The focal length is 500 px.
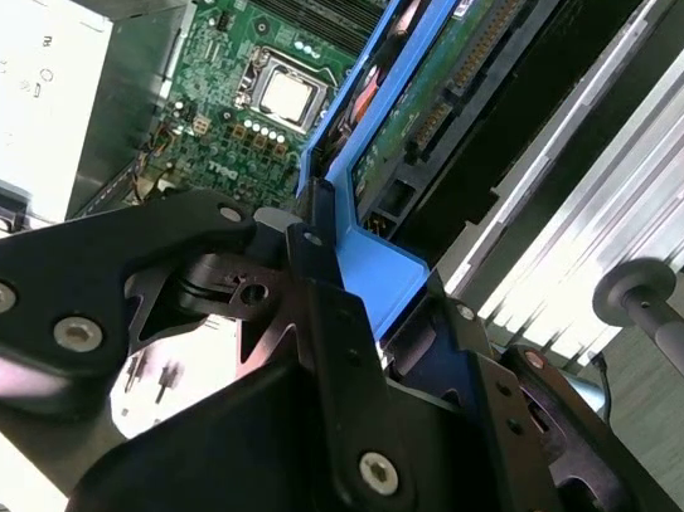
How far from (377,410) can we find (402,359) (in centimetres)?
5.7

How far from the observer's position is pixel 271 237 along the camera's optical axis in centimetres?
11.7

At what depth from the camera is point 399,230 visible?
14.0 cm

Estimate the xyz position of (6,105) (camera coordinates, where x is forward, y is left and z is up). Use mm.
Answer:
(264, 183, 82)

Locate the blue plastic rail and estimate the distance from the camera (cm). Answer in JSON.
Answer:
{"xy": [364, 259], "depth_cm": 13.1}

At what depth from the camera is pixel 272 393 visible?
7.7 centimetres

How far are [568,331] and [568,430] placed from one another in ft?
1.600

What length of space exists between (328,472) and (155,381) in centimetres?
55.2

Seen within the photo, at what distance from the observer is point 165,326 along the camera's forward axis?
0.329 feet

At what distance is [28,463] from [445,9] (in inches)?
5.89

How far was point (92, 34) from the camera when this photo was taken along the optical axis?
24.9cm

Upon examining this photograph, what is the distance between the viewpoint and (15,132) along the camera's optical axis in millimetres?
272

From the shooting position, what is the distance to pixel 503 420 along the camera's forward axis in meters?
0.088

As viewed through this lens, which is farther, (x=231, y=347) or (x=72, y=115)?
(x=231, y=347)

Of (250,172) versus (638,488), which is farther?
(250,172)

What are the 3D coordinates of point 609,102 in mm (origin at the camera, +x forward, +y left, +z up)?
(258, -136, 78)

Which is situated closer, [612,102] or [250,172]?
[612,102]

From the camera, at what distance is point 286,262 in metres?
0.109
